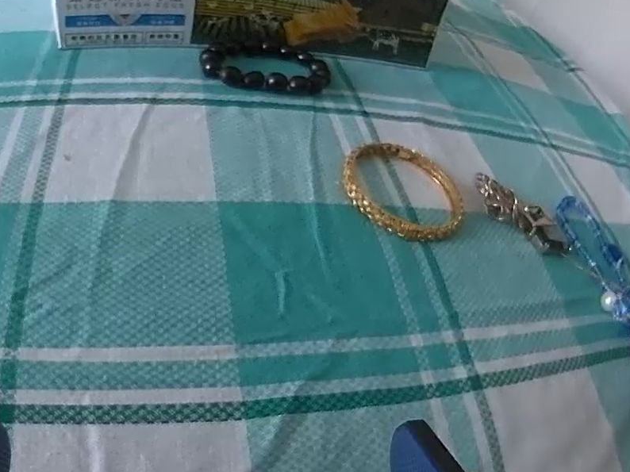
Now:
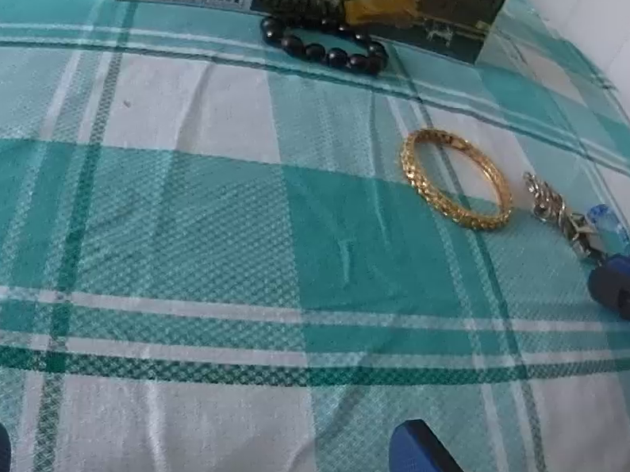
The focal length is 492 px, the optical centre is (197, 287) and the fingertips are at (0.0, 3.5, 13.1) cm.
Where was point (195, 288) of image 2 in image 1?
[131, 334]
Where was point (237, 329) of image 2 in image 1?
[172, 370]
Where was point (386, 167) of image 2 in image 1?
[327, 190]
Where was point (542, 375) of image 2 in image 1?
[499, 383]
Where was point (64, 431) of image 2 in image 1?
out of view
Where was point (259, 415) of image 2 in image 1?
[195, 451]
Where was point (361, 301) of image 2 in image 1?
[297, 330]
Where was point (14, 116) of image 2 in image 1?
out of view
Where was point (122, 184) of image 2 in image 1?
[62, 240]
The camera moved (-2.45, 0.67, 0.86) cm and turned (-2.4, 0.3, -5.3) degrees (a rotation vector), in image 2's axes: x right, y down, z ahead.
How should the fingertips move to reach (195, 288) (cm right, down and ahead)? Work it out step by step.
In image 1: (131, 334)
Lens distortion: small
With the camera's turn undone = (131, 334) rotated by (2.4, -0.3, 5.3) degrees = (125, 307)
Disparity in x = 125 - 195 = -70 px
Pixels from centre = 125 - 197 = -72 px
Depth = (focal length * move right - pixels from centre * move ahead) / disparity = (492 * (-2.45) - (-72) * 0.86) / (-70) = (-1205.4 - (-61.92)) / (-70) = -1143.48 / (-70) = 16.3 cm
Right of the camera = (x - centre x) * depth / focal length = (195 - 197) * 16.3 / 492 = -0.1 cm
Down from the camera = (y - centre y) * depth / focal length = (288 - 287) * 16.3 / 492 = 0.0 cm
From the fingertips = (right, down, depth) - fingertips = (-0.1, 0.0, 16.3) - (0.0, 3.5, 13.1) = (-0.1, -3.5, 3.2) cm
Between the fingers? no
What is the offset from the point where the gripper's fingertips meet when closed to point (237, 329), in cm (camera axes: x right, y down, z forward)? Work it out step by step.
In image 1: (172, 370)
Lens distortion: small
With the camera's turn undone = (172, 370) rotated by (2.4, -0.3, 5.3) degrees = (163, 346)
Disparity in x = 163 - 237 = -74 px
Pixels from centre = 163 - 197 = -34 px
Depth = (focal length * move right - pixels from centre * move ahead) / disparity = (492 * (-2.45) - (-34) * 0.86) / (-74) = (-1205.4 - (-29.24)) / (-74) = -1176.16 / (-74) = 15.9 cm
Right of the camera = (x - centre x) * depth / focal length = (237 - 197) * 15.9 / 492 = 1.3 cm
Down from the camera = (y - centre y) * depth / focal length = (329 - 287) * 15.9 / 492 = 1.4 cm
From the fingertips = (right, down, depth) - fingertips = (1.3, 1.4, 15.9) - (0.0, 3.5, 13.1) = (1.3, -2.1, 2.8) cm
Between the fingers? no
